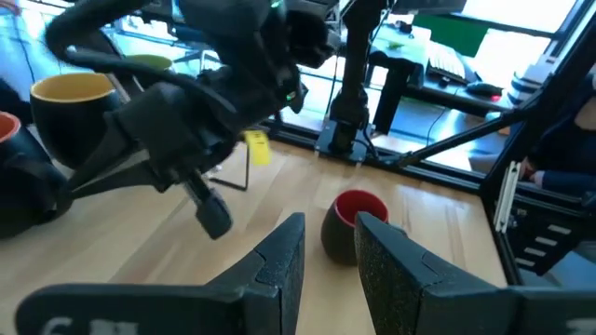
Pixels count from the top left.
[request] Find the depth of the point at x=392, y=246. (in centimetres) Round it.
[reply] Roughly 8 centimetres.
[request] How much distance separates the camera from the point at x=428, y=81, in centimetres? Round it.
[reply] Roughly 113 centimetres.
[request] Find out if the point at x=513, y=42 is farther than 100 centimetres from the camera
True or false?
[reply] True.
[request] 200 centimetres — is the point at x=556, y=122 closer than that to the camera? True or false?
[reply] True.
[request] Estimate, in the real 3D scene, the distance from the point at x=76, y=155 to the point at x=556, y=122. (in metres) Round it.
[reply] Roughly 1.58 metres.
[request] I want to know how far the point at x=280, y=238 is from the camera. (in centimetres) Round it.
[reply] Roughly 8 centimetres.
